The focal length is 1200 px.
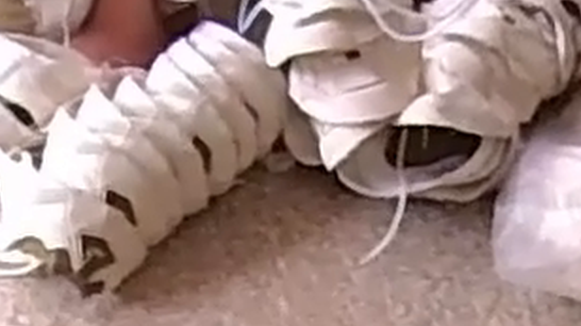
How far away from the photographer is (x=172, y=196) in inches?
47.08

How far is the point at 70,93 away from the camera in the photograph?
122.5cm

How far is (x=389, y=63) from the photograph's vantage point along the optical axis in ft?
4.122

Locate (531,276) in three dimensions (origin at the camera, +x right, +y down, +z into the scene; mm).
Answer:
(232, 110, 1172)

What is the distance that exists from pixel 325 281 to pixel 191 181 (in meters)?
0.169

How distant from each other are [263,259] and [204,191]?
93mm

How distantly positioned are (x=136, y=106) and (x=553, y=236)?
42.5 centimetres

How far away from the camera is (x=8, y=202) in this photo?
3.689ft

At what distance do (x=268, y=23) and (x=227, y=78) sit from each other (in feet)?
0.272

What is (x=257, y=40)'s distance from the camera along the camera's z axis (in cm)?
133.4

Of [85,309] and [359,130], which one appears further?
[359,130]

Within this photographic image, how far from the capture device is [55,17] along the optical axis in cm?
134.9

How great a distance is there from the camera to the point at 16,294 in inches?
44.59

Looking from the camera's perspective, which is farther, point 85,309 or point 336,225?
point 336,225

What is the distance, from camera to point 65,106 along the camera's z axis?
1.200 meters

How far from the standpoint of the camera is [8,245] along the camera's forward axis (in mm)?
1137

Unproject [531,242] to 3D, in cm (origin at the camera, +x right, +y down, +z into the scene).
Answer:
(23.0, 7.6, 116.3)

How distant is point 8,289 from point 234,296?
22.1 centimetres

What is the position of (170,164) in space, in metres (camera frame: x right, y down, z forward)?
(-0.119, 0.002, 1.188)
